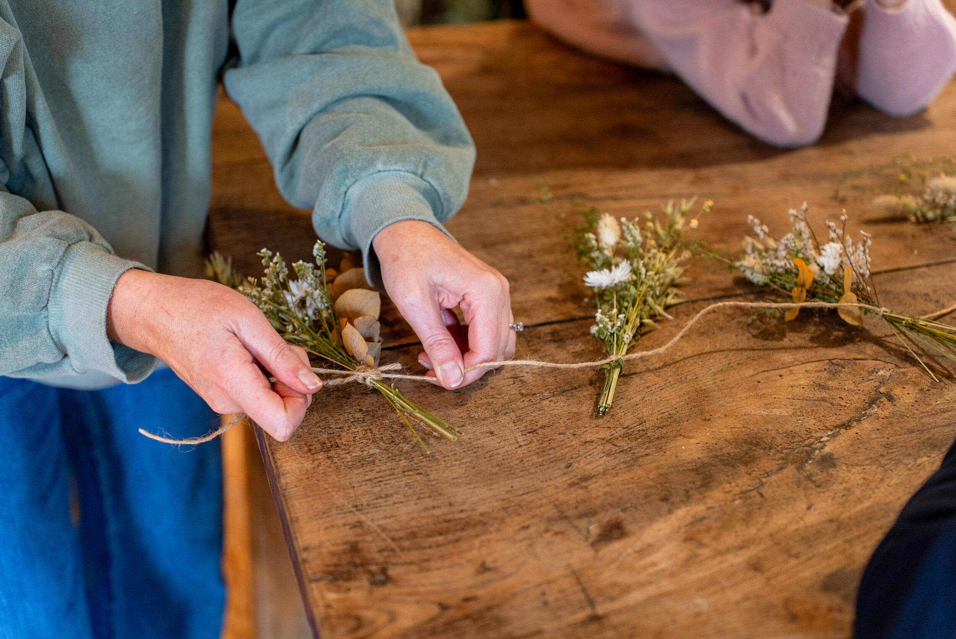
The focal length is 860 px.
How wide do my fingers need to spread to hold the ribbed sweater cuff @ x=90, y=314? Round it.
Around 8 cm across.
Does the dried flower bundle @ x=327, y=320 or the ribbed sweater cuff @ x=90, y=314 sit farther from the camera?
It's the dried flower bundle.
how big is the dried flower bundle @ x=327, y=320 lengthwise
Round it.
It comes to about 20 cm.
